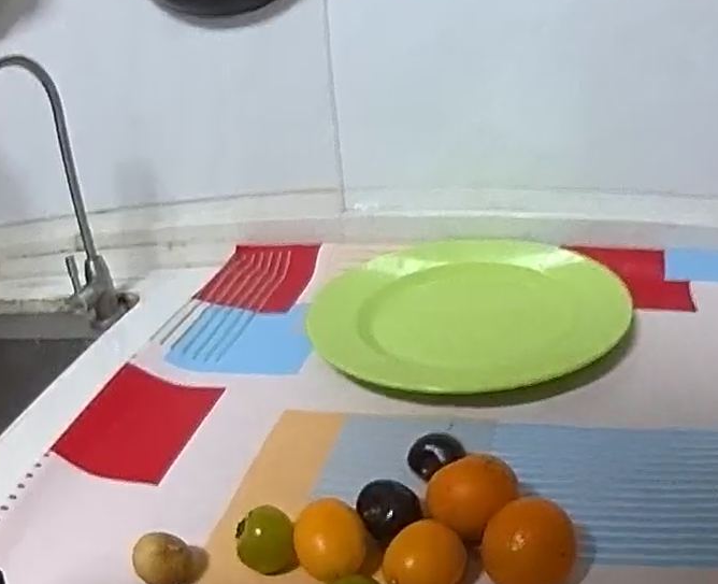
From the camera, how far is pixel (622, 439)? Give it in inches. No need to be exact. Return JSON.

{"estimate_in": 13}

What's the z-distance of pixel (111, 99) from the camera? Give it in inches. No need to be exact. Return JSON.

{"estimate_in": 24}

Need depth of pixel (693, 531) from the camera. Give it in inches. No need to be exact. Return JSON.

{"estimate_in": 10}

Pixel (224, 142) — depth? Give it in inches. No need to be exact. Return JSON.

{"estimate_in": 23}

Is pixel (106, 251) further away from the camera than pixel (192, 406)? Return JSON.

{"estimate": true}

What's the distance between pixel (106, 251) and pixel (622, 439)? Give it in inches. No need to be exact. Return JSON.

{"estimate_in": 22}

